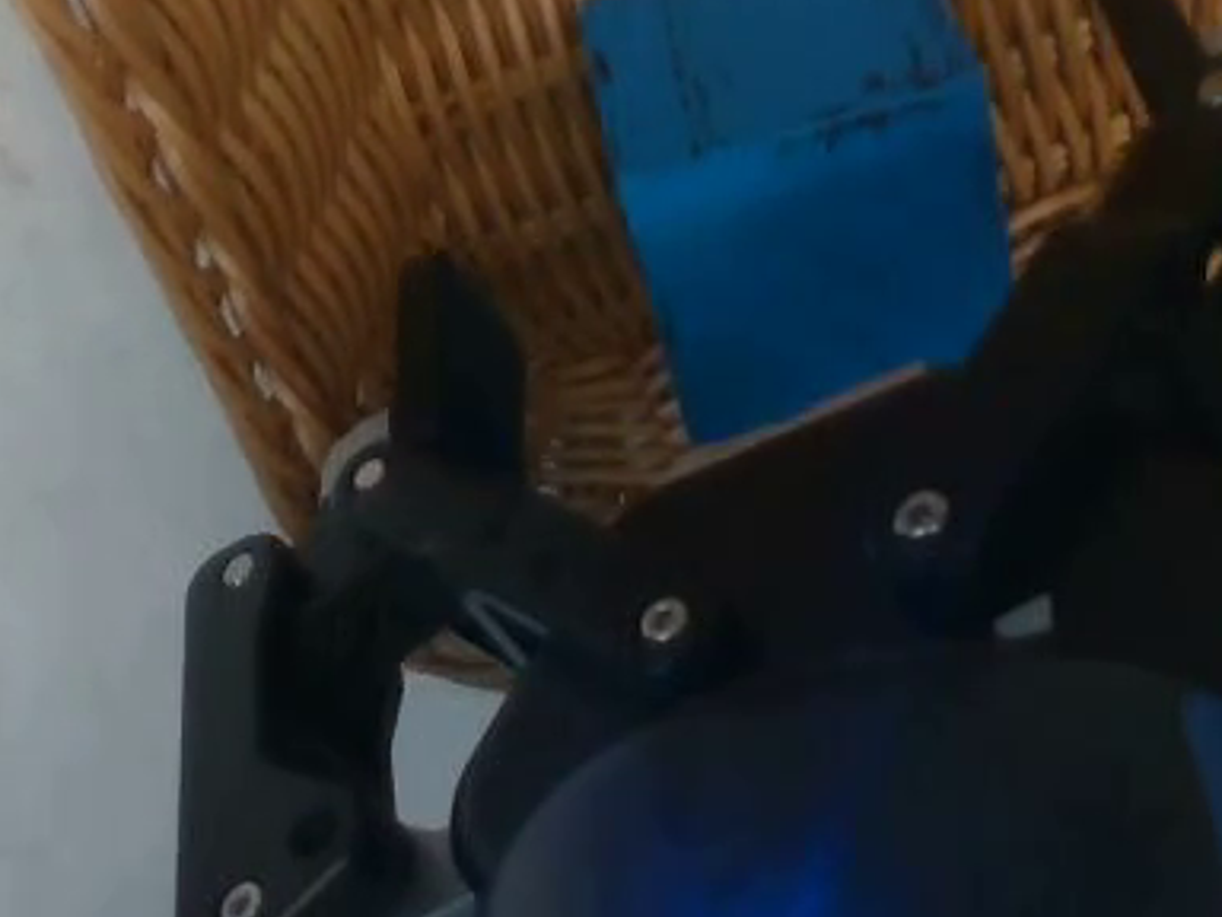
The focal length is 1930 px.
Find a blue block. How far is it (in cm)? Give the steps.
Pixel: (793, 87)
Opposite edges: (631, 225), (988, 120)
Apparent span = sqrt((988 - 631)**2 + (225 - 120)**2) = 372 px
Actual span ~ 4.7 cm
Depth = focal length * actual span / apparent span = 1930 * 4.7 / 372 = 24.4 cm
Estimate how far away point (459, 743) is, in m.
0.409
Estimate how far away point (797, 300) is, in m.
0.261
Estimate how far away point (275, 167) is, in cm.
27.4
